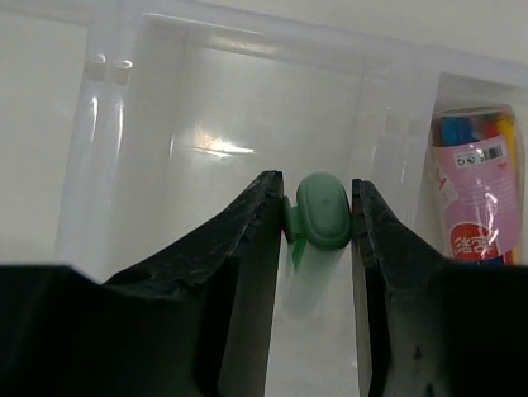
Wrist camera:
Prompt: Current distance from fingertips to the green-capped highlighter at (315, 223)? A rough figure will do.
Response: 2 centimetres

